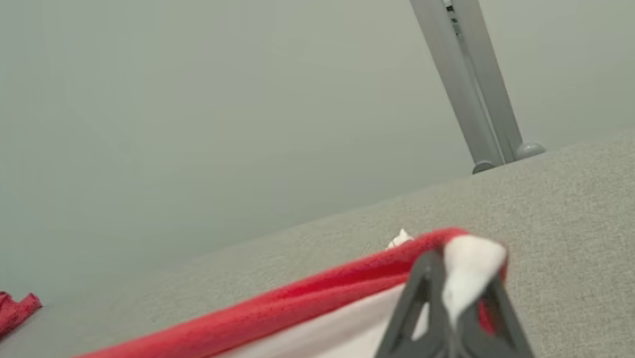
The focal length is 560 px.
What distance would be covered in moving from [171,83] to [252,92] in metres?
0.116

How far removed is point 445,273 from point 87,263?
1059 mm

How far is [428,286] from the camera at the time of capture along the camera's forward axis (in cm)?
9.5

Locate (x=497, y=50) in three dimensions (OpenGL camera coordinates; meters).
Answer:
(0.224, 0.161, -0.683)

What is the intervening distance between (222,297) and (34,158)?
2.100 ft

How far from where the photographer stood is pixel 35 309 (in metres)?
0.695

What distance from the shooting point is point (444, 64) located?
709 mm

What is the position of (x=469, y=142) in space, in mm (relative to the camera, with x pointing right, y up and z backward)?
(206, 51, -748)

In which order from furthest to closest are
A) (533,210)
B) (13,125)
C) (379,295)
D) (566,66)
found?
1. (13,125)
2. (566,66)
3. (533,210)
4. (379,295)

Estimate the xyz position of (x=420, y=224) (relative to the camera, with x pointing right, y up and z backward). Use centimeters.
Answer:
(7.7, -3.4, -41.2)

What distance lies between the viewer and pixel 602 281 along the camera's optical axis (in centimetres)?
26.7

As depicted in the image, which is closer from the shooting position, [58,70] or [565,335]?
[565,335]

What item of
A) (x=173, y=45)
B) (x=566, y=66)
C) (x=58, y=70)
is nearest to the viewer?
(x=566, y=66)

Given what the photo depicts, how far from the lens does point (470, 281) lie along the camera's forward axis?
0.092 meters

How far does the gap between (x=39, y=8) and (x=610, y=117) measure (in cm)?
76.7

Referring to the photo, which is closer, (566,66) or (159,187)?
(566,66)

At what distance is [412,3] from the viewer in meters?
0.683

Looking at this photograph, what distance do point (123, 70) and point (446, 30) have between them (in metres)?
0.449

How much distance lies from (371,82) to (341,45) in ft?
0.194

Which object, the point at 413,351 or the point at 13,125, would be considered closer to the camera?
the point at 413,351

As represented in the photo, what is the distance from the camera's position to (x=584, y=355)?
0.234 m

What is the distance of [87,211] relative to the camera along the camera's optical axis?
3.274 ft

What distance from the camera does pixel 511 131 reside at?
0.728m
